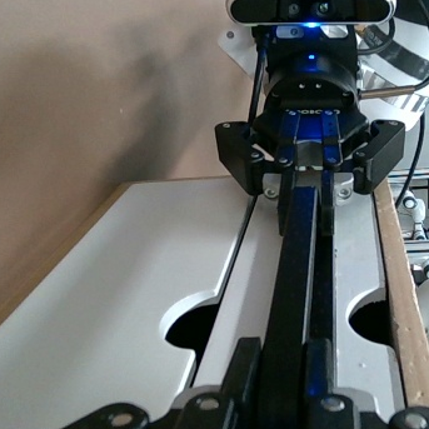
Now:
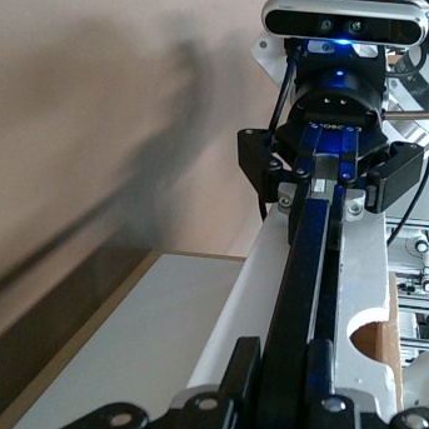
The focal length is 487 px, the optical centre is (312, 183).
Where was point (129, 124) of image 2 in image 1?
[77, 33]
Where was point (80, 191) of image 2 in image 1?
[30, 96]
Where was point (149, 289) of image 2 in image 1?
[127, 209]
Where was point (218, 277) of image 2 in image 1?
[200, 189]
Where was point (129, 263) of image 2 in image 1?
[102, 189]
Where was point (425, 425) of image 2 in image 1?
on the gripper
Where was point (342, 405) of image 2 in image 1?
on the gripper
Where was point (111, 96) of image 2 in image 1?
out of view
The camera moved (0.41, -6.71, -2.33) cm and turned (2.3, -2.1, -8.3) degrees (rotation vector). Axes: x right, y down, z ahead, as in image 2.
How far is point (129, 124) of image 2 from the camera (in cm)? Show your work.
In image 1: (77, 33)
Lens distortion: small
Without the rotation = (77, 33) rotated by (-2.3, 2.1, 8.3) degrees = (123, 26)
Parallax in y = 26 - 124 = -98 px
Pixels from centre = 26 - 183 = -157 px
Depth = (focal length · move down - pixels from centre · move ahead) / parallax = (487 · (-6.71) - (-157) · (-2.33)) / (-98) = (-3267.77 - 365.81) / (-98) = -3633.58 / (-98) = 37.1 cm
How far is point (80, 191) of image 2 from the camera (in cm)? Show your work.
In image 1: (30, 96)
Lens distortion: small
Without the rotation = (30, 96) rotated by (-2.3, 2.1, 8.3) degrees = (69, 80)
Parallax in y = 80 - 191 = -111 px
Pixels from centre = 80 - 183 = -103 px
Depth = (focal length · move down - pixels from centre · move ahead) / parallax = (487 · (-6.71) - (-103) · (-2.33)) / (-111) = (-3267.77 - 239.99) / (-111) = -3507.76 / (-111) = 31.6 cm
